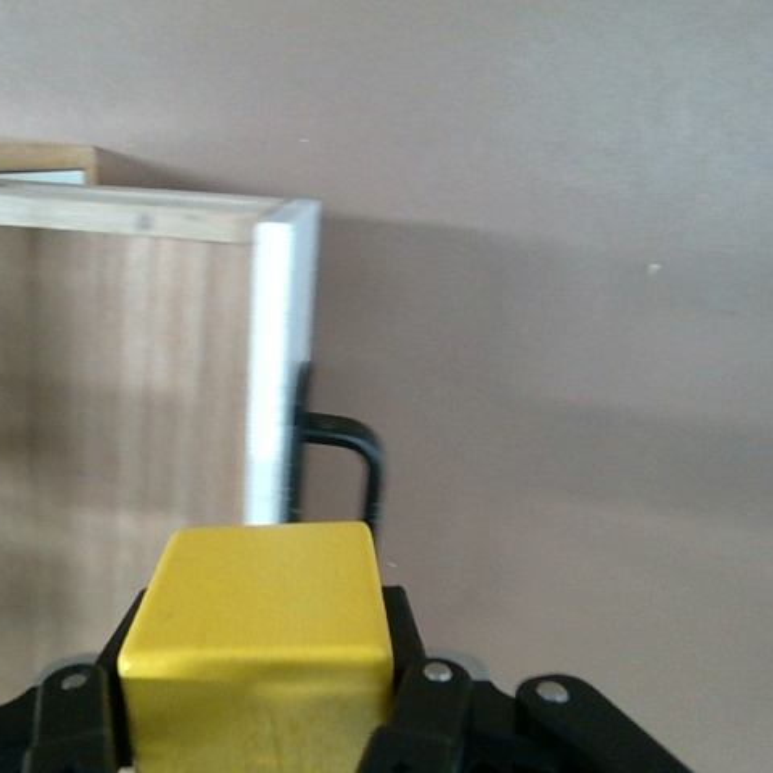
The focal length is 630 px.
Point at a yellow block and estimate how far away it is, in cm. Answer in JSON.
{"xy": [253, 667], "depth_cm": 11.3}
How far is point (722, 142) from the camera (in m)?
0.31
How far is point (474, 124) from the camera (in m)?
0.32
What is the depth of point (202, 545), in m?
0.15
